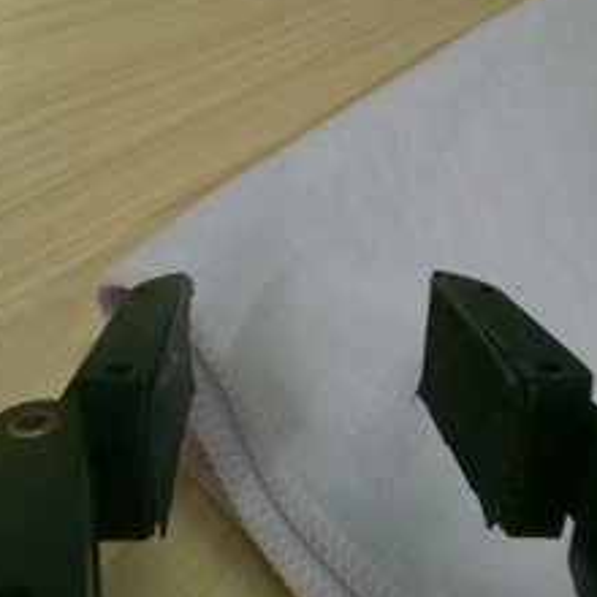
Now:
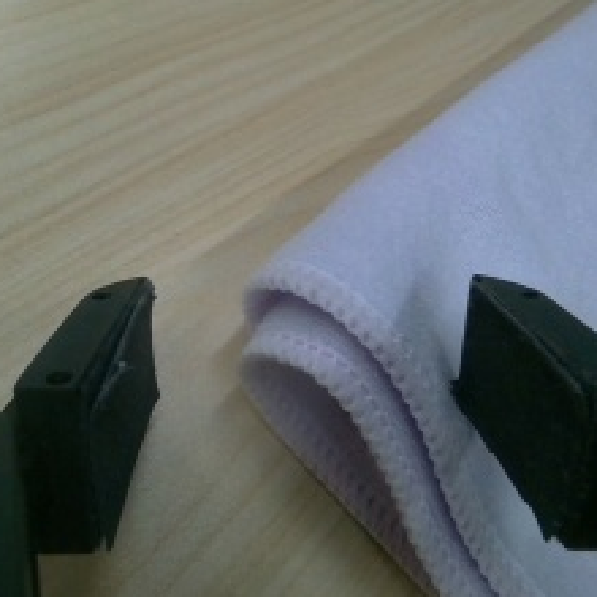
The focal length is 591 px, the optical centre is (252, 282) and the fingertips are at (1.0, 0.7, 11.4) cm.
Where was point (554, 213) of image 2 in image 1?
[389, 221]
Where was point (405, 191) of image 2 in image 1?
[240, 201]
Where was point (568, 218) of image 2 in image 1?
[403, 225]
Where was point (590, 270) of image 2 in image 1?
[418, 269]
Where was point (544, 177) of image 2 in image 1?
[381, 191]
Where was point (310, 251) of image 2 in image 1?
[145, 253]
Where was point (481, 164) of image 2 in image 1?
[319, 179]
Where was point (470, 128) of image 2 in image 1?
[313, 150]
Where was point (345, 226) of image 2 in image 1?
[178, 231]
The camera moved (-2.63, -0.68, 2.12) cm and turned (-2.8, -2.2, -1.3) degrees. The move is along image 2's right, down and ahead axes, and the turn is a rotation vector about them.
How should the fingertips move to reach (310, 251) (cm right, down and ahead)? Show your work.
In image 1: (145, 253)
Lens distortion: small
Without the rotation = (145, 253) rotated by (2.8, 2.2, 1.3) degrees = (169, 222)
Shift in x = 169 - 310 = -141 px
Pixels from centre = 169 - 252 = -83 px
Depth = (focal length · move right - pixels from centre · move ahead) / shift = (591 · (-2.63) - (-83) · 2.12) / (-141) = (-1554.33 - (-175.96)) / (-141) = -1378.37 / (-141) = 9.8 cm
Right of the camera = (x - centre x) · depth / focal length = (310 - 252) · 9.8 / 591 = 1.0 cm
Down from the camera = (y - centre y) · depth / focal length = (251 - 282) · 9.8 / 591 = -0.5 cm
From the fingertips = (right, down, depth) - fingertips = (1.0, -0.5, 9.8) - (1.0, 0.7, 11.4) = (0.0, -1.2, -1.6) cm
Would closing now pinch that exact spot? maybe
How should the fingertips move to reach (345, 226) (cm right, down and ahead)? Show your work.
In image 1: (178, 231)
Lens distortion: small
Without the rotation = (178, 231) rotated by (2.8, 2.2, 1.3) degrees = (202, 201)
Shift in x = 202 - 345 = -143 px
Pixels from centre = 202 - 252 = -50 px
Depth = (focal length · move right - pixels from centre · move ahead) / shift = (591 · (-2.63) - (-50) · 2.12) / (-143) = (-1554.33 - (-106)) / (-143) = -1448.33 / (-143) = 10.1 cm
Right of the camera = (x - centre x) · depth / focal length = (345 - 252) · 10.1 / 591 = 1.6 cm
Down from the camera = (y - centre y) · depth / focal length = (226 - 282) · 10.1 / 591 = -1.0 cm
From the fingertips = (right, down, depth) - fingertips = (1.6, -1.0, 10.1) - (1.0, 0.7, 11.4) = (0.6, -1.7, -1.3) cm
Would closing now pinch that exact spot? no
